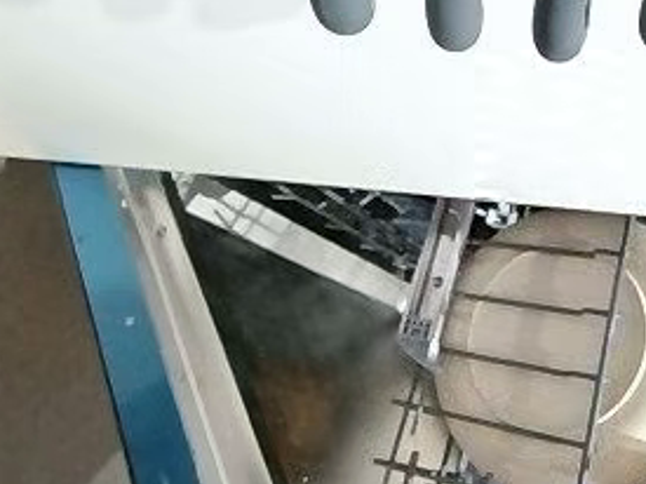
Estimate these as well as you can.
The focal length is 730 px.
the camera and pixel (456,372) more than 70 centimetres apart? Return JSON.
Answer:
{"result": false}
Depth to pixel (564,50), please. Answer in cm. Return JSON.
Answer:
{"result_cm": 17.1}
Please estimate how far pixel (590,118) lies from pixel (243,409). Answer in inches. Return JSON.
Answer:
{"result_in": 11.3}
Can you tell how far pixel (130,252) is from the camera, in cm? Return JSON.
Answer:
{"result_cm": 56.5}
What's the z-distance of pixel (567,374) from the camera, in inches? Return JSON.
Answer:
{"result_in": 17.7}
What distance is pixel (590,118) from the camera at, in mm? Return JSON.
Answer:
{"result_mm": 295}
